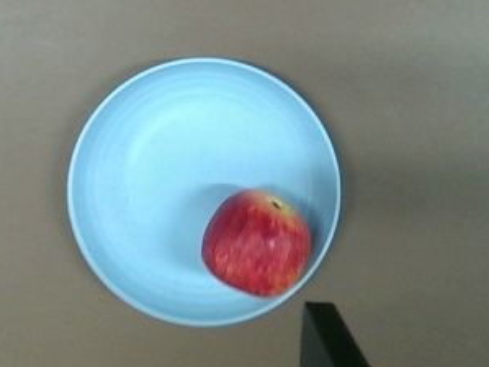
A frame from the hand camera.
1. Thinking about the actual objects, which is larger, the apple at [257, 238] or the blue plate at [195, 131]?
The blue plate.
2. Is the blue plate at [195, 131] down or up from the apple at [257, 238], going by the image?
Up.
